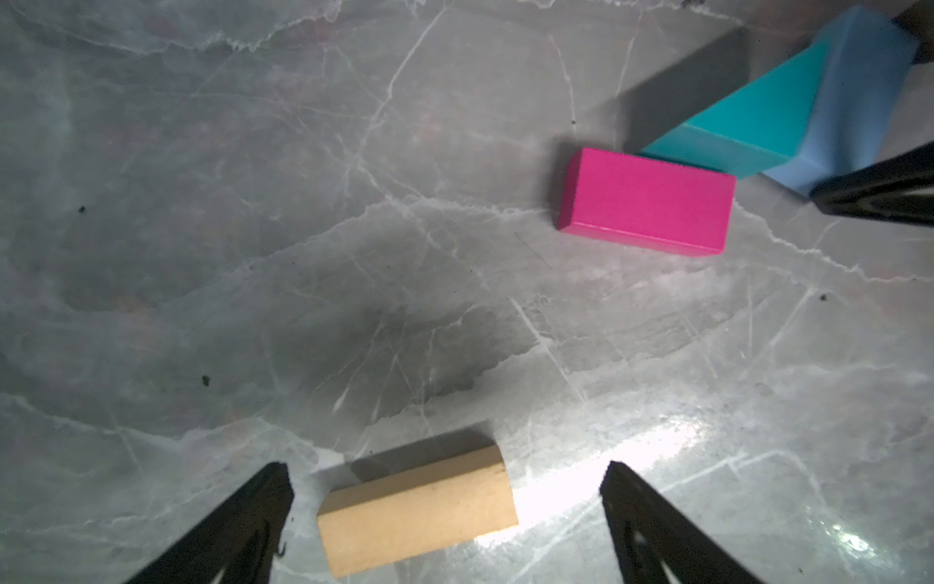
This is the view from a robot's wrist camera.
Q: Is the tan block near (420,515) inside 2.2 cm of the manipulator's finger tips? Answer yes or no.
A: no
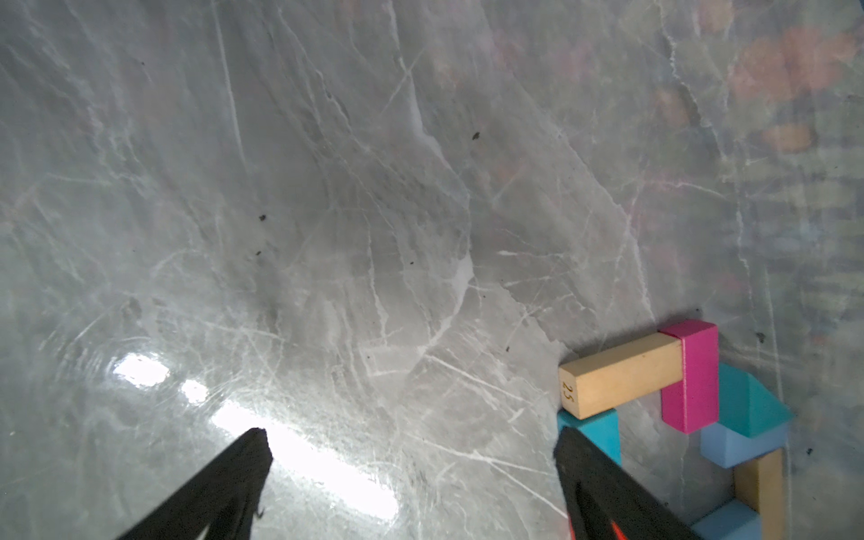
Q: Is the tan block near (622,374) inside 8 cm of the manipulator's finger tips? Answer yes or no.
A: no
